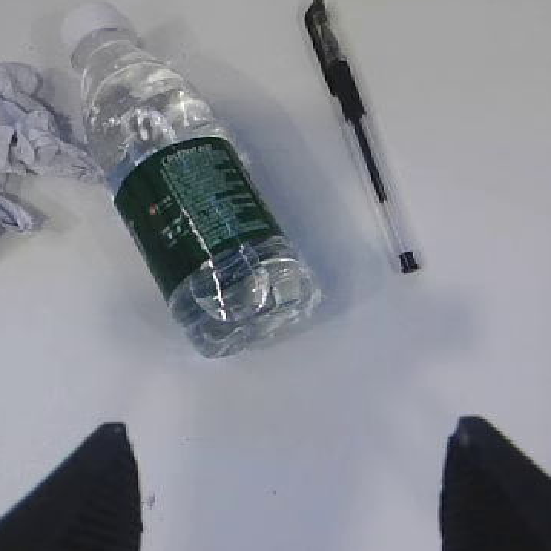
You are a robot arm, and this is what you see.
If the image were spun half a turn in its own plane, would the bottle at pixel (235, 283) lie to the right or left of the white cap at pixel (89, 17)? left
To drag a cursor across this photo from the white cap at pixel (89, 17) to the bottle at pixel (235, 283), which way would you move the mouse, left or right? right
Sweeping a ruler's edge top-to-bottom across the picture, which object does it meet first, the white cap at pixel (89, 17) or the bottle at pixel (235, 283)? the white cap
